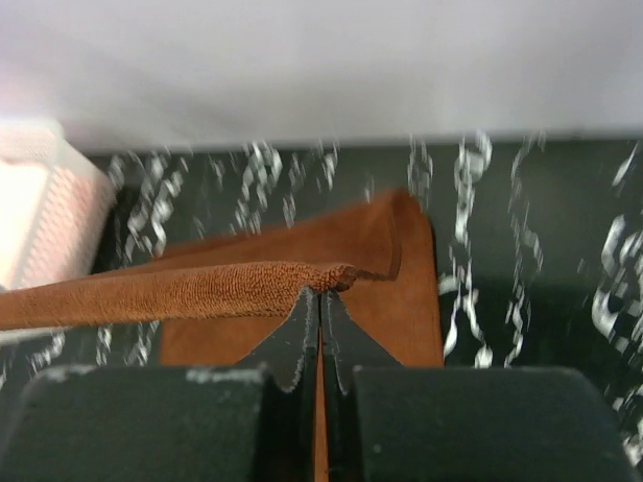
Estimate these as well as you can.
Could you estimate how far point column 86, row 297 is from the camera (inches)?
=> approximately 7.3 in
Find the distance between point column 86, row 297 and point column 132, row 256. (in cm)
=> approximately 33.1 cm
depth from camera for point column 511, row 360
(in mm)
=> approximately 294 mm
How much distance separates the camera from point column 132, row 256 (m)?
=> approximately 0.492 m
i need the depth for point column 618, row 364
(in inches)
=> approximately 10.5 in
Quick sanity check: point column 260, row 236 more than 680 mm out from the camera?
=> no
